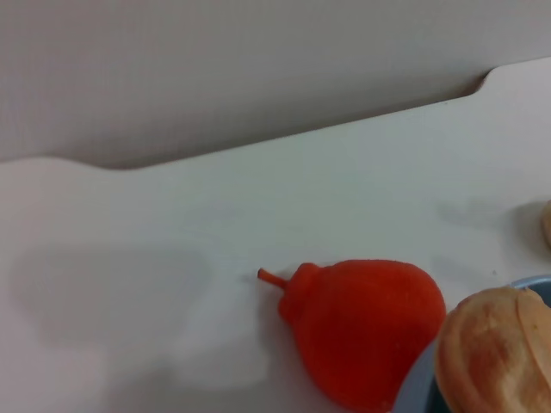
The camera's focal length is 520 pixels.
point column 101, row 373 range from camera: 268 mm
depth of point column 137, row 247: 308 mm
nearest pick (point column 488, row 98, point column 138, row 379): Point column 138, row 379
point column 272, row 229 depth estimate: 336 mm
point column 457, row 30 depth from viewpoint: 393 mm
point column 30, row 358 distance from lens: 263 mm
